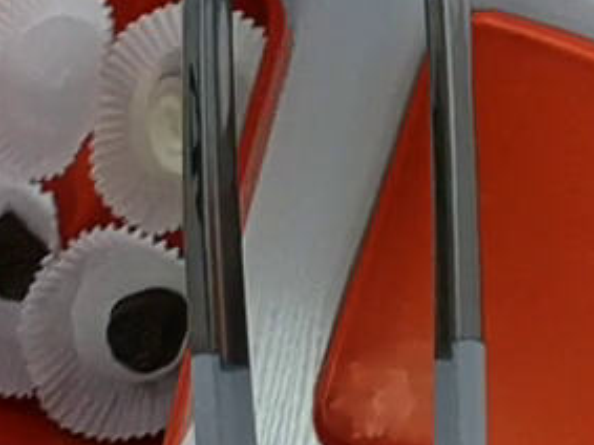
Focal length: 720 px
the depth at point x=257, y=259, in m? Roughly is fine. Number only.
0.28
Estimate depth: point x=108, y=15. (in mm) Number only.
245
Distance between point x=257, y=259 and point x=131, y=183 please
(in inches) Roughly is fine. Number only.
2
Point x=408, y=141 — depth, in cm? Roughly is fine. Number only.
27
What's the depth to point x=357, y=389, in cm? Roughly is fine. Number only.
28
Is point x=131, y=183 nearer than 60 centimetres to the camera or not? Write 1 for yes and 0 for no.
1
